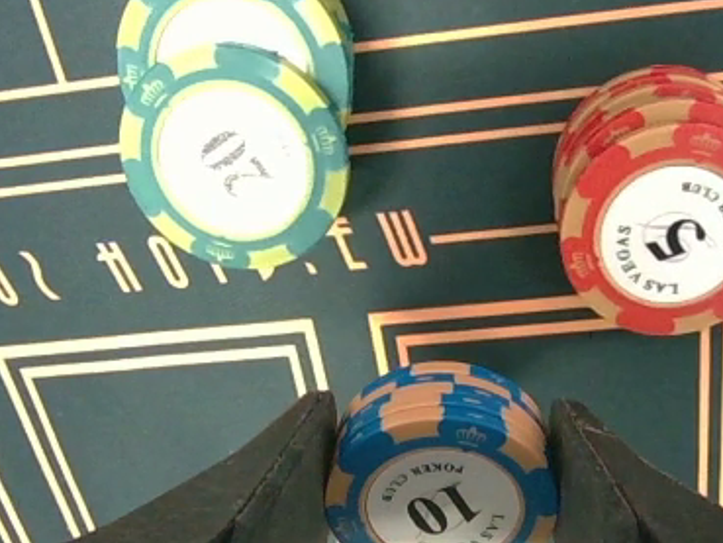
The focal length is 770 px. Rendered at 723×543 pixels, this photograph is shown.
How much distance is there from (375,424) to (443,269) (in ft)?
0.159

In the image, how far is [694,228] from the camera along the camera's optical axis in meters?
0.129

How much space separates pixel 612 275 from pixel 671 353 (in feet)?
0.123

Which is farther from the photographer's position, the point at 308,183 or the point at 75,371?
the point at 75,371

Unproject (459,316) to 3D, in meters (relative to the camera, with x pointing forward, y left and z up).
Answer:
(0.166, -0.021, -0.010)

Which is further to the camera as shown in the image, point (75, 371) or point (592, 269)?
point (75, 371)

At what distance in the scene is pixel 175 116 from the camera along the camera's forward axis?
0.442 feet

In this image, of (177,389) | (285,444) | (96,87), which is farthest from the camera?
(177,389)

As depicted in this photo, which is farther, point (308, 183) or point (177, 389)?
point (177, 389)

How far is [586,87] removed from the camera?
14.3 cm

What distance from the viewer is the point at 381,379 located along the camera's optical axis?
5.37 inches

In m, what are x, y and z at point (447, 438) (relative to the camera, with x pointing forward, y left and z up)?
(0.121, -0.014, -0.026)

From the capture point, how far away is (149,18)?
13.2 centimetres

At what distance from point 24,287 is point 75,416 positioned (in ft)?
0.113

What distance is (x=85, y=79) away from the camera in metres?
0.160

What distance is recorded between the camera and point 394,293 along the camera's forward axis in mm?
167

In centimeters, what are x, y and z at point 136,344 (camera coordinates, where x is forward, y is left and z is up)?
(18.3, 5.1, -1.7)

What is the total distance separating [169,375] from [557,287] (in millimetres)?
92

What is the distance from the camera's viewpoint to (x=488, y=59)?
0.144 m

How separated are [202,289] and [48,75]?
5.2cm

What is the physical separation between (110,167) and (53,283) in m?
0.032

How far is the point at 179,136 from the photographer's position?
0.446ft

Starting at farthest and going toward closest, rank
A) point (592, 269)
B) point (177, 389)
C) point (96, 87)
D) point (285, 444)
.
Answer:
point (177, 389), point (96, 87), point (592, 269), point (285, 444)
